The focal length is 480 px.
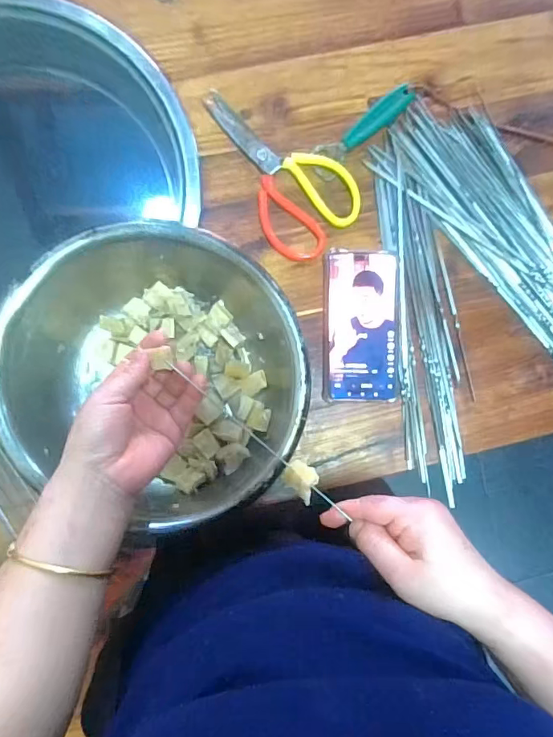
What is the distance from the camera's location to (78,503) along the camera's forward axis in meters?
0.34

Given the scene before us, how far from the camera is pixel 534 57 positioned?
0.60 meters

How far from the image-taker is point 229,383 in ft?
1.70

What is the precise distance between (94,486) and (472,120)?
55.1 centimetres

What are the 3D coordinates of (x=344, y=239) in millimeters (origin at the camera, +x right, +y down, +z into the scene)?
(76, -134, 559)

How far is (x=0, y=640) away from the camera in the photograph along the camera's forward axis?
0.905ft

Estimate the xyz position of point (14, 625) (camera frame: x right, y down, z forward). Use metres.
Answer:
(-0.168, 0.166, 0.283)

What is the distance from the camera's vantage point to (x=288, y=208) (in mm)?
557

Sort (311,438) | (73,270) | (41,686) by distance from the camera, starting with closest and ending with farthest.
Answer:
(41,686), (73,270), (311,438)

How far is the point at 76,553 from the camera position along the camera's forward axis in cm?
32.6

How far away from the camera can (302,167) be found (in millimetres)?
568

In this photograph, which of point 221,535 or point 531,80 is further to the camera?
point 531,80

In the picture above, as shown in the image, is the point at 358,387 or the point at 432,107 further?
the point at 432,107

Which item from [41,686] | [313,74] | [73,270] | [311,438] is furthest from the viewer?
[313,74]

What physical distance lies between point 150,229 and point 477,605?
396 mm

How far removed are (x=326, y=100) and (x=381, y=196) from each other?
117 mm

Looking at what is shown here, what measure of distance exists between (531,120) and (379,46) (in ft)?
0.62

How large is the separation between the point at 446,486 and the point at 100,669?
0.40 metres

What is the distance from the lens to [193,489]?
48.2 centimetres

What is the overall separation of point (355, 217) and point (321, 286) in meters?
0.08

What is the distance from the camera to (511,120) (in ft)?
1.92

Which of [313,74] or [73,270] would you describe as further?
[313,74]

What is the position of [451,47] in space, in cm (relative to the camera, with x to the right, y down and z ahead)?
(19.4, -34.1, 59.1)
